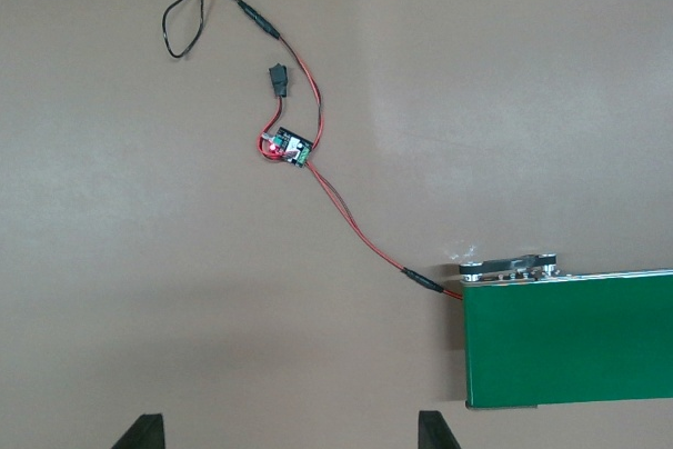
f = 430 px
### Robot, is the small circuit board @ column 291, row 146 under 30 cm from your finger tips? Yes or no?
No

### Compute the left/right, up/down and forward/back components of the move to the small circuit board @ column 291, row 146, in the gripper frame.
2.8 cm left, 17.3 cm up, 40.5 cm forward

